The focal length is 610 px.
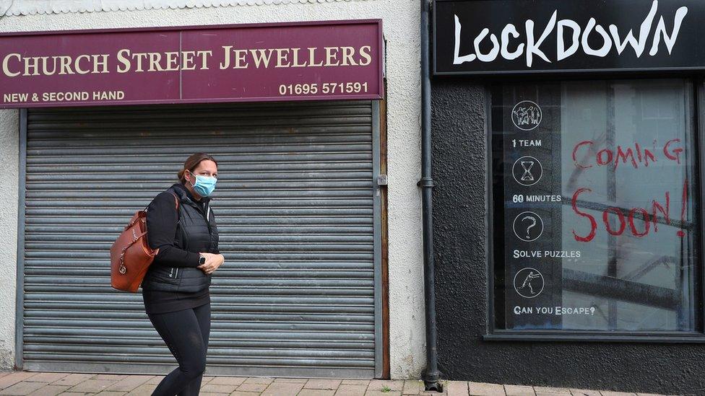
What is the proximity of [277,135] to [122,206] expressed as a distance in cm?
163

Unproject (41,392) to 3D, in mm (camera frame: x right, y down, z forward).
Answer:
(-2620, 1643, 5098)

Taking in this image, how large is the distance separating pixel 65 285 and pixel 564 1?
526cm

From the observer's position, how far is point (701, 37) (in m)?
5.14

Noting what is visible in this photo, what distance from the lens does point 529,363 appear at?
17.4ft

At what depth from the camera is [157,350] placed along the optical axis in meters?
5.66

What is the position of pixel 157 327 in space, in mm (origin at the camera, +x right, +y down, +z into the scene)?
(-1201, 798, 3734)

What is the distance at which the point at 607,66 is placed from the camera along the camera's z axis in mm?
5207

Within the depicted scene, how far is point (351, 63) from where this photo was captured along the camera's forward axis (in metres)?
5.18

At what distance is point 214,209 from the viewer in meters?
5.62

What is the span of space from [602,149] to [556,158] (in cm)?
41

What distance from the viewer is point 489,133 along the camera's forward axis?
547 centimetres

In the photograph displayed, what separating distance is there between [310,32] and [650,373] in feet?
13.6

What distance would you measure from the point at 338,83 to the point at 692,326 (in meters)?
3.76

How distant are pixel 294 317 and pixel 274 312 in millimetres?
188

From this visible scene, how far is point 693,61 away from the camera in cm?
514

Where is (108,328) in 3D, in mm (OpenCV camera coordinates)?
(-2301, 1234, 5711)

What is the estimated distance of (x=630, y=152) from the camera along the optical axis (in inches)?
213
